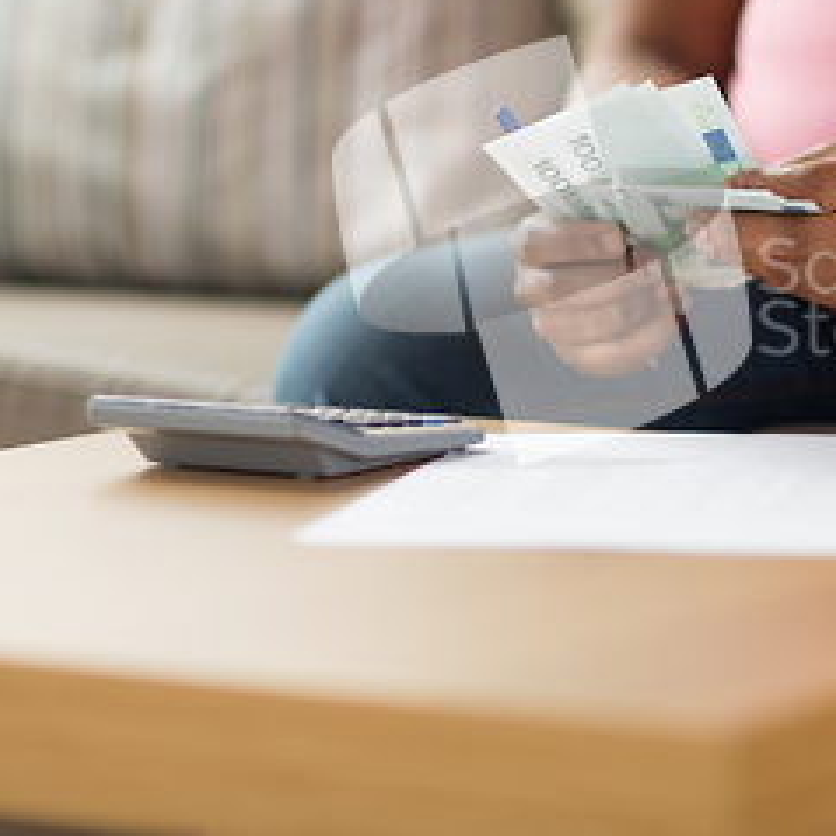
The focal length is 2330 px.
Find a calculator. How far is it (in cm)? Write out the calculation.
Location: (278, 435)
Edge pixels: (89, 418), (477, 442)
Span in the image = √((477 − 89)² + (442 − 418)²) = 389 px
True span ≈ 17.2 cm
Depth = focal length × true span ÷ span in the image = 2330 × 17.2 ÷ 389 = 103.0 cm
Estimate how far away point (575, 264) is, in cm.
113.9
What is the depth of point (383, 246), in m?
1.286
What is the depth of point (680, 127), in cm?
104.1
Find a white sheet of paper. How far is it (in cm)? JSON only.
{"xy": [662, 498], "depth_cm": 95.7}
